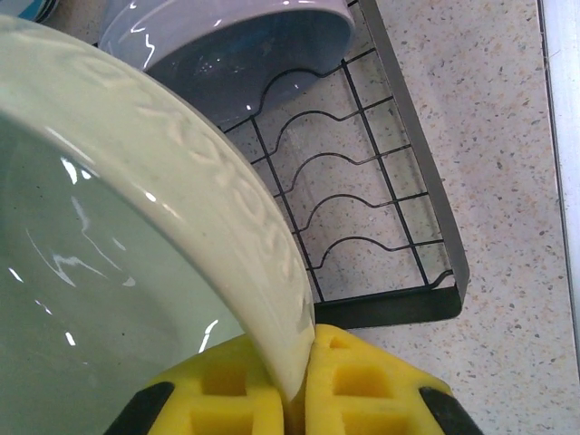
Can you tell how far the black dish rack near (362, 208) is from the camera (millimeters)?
about 298 mm
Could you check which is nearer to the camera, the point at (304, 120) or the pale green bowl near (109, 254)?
the pale green bowl near (109, 254)
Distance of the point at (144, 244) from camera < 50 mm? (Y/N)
N
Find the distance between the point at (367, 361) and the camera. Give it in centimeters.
about 7.1 cm
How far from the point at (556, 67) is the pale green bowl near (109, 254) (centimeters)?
about 27.0 cm
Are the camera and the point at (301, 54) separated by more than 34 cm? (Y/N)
N
